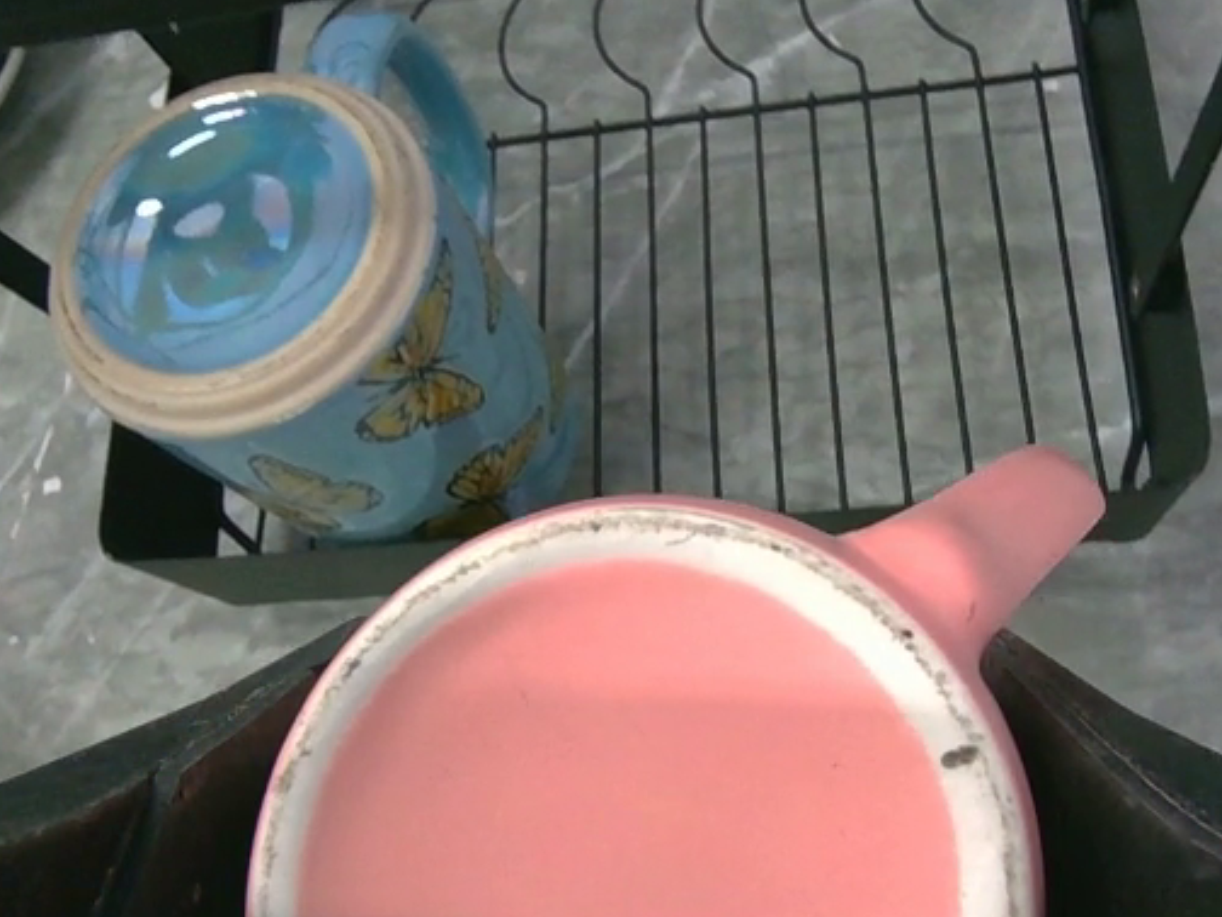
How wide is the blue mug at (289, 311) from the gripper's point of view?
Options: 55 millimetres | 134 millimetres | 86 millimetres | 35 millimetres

86 millimetres

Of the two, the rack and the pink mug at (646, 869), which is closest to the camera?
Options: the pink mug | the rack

the pink mug

